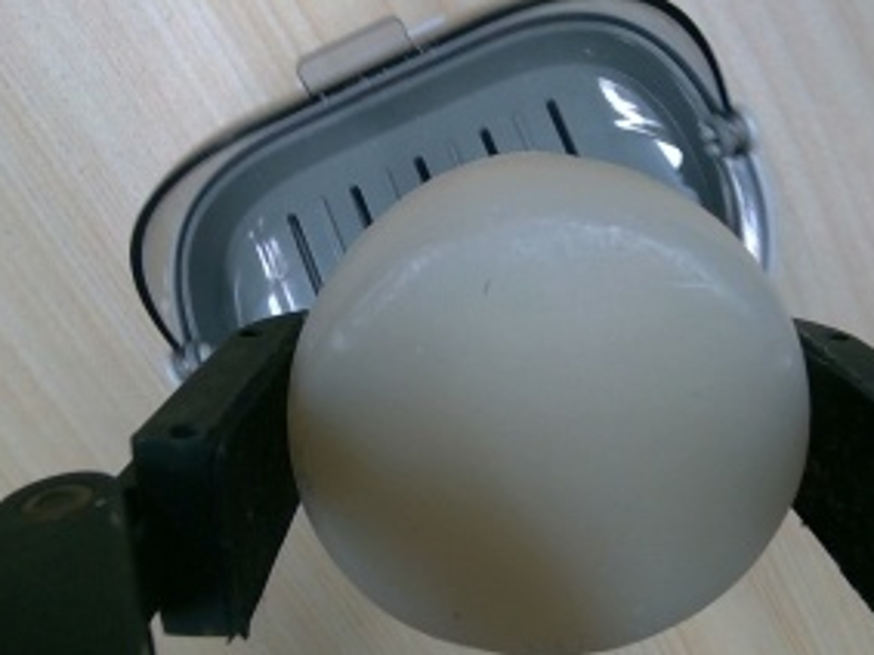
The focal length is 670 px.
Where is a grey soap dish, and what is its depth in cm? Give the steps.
Location: (575, 75)
Opposite edges: (137, 224), (735, 113)
Apparent size = sqrt((735 - 137)^2 + (224 - 113)^2) = 608 px
Physical size: about 16.2 cm
Distance = focal length * physical size / apparent size = 670 * 16.2 / 608 = 17.9 cm
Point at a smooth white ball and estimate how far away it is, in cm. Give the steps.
Location: (548, 409)
Opposite edges: (291, 404), (807, 404)
Apparent size = 807 - 291 = 516 px
Physical size: about 6.3 cm
Distance = focal length * physical size / apparent size = 670 * 6.3 / 516 = 8.2 cm
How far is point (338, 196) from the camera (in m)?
0.180
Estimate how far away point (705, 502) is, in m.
0.080
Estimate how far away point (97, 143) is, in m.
0.179
